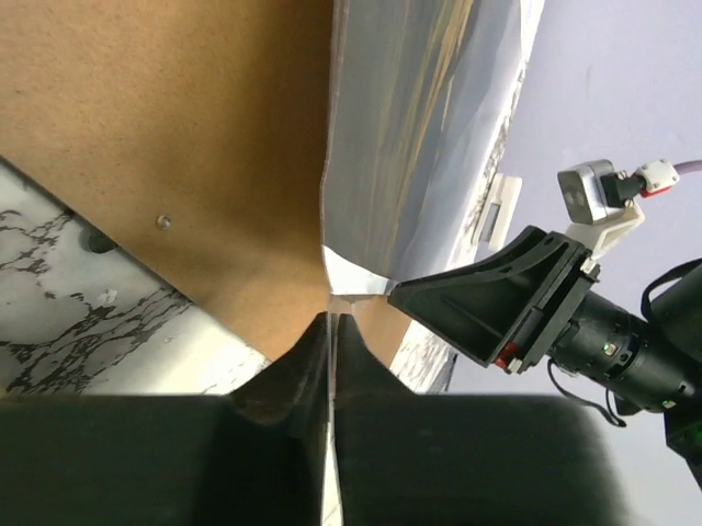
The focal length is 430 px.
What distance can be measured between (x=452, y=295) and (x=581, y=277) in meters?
0.074

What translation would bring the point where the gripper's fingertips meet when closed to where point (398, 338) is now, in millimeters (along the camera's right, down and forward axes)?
(47, 45, 245)

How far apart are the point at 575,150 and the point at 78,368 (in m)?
0.641

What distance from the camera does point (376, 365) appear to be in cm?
9.7

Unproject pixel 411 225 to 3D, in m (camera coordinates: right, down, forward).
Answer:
(0.042, -0.032, 0.319)

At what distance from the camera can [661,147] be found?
54.9cm

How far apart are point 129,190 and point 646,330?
0.981 ft

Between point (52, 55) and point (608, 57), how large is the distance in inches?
25.19

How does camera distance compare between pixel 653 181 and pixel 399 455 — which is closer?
pixel 399 455

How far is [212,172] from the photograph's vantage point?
0.128 metres

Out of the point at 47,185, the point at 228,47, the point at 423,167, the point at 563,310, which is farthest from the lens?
the point at 423,167

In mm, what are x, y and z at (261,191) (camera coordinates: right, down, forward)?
(-33, -27, 151)

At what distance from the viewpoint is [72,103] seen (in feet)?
0.291

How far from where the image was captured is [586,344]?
27.2 cm

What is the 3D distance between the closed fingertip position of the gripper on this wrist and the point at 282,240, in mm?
44

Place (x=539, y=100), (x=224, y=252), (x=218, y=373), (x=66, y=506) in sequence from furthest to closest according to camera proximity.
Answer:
(x=539, y=100)
(x=218, y=373)
(x=224, y=252)
(x=66, y=506)

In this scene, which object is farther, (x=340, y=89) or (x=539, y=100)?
(x=539, y=100)

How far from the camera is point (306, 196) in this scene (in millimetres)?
178

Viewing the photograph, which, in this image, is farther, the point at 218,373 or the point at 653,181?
the point at 653,181

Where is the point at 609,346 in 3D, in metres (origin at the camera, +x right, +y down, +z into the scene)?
(0.160, 0.049, 0.268)

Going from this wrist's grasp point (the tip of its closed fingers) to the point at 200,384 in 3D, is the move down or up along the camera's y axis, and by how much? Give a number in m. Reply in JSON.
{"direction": "down", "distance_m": 0.025}

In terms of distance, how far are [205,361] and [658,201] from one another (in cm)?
63.2

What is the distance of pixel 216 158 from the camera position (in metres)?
0.128

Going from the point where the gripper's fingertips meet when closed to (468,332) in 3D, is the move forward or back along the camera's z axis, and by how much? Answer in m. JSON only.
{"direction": "forward", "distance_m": 0.118}

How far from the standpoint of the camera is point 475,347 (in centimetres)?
26.9

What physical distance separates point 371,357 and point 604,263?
640mm

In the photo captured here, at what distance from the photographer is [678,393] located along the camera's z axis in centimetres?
26.9
